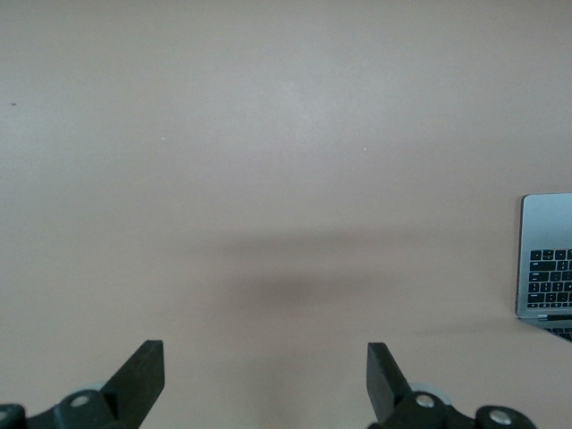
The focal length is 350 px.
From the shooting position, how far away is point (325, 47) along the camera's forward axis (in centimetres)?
53.6

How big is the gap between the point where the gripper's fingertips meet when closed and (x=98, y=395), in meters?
0.077

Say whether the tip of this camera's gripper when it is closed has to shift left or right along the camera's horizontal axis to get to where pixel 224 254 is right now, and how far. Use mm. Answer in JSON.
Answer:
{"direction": "left", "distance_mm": 100}

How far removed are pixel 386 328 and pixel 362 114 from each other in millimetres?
365

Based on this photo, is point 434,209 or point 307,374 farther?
point 307,374

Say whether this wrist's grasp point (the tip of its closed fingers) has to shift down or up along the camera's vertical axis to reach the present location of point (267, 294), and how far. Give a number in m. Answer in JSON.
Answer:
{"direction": "down", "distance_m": 0.071}

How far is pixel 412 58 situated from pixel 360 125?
0.127 metres

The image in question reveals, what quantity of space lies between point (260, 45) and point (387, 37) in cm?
19.6

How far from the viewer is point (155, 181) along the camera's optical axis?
23.04 inches

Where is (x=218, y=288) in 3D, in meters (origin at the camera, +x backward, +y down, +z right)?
(-0.609, 0.123, -0.124)

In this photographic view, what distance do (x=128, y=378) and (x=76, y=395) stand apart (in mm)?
17

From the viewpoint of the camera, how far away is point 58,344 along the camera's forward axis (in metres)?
0.645

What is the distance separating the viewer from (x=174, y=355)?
0.635 meters

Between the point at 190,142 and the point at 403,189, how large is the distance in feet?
1.175

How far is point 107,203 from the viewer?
1.955 ft

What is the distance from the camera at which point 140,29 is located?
1.794 ft

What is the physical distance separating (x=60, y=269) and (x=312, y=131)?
1.675ft

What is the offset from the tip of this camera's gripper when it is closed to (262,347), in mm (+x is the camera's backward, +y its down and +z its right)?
(-458, 170, -37)

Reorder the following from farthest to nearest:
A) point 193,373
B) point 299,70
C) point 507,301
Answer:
1. point 193,373
2. point 507,301
3. point 299,70

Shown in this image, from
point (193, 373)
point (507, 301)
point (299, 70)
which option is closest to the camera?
point (299, 70)

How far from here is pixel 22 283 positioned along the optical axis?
2.064 feet

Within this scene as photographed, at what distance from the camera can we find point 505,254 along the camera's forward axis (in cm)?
57.2

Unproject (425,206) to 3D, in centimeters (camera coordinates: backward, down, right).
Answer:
(-56.7, -2.1, 22.5)

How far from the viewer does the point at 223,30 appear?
54.0 cm

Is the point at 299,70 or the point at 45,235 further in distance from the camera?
the point at 45,235

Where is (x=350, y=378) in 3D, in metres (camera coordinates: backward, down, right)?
(-0.622, 0.289, 0.112)
